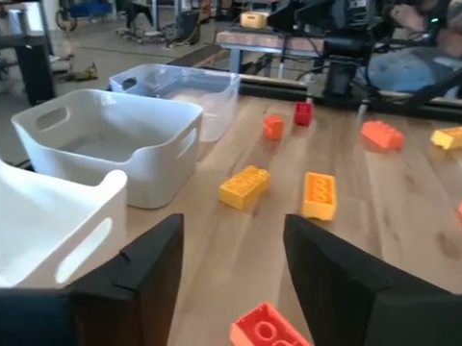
> How far must the fingertips go to be at the orange-red block seen at x=273, y=121? Use a full sentence.
The orange-red block seen at x=273, y=121 is located 41.1 centimeters from the end effector's fingertips.
> need to line the fingers up with the yellow-orange block seen at x=242, y=188, which way, left or right? Use a full sentence.
To center on the yellow-orange block seen at x=242, y=188, the arm must translate right.
> How much more forward travel do the fingers need to be level with the yellow-orange block seen at x=242, y=188? Use a full sentence.
In the pointing direction, the distance still to close between the jaws and the yellow-orange block seen at x=242, y=188 is 22.2 centimeters.
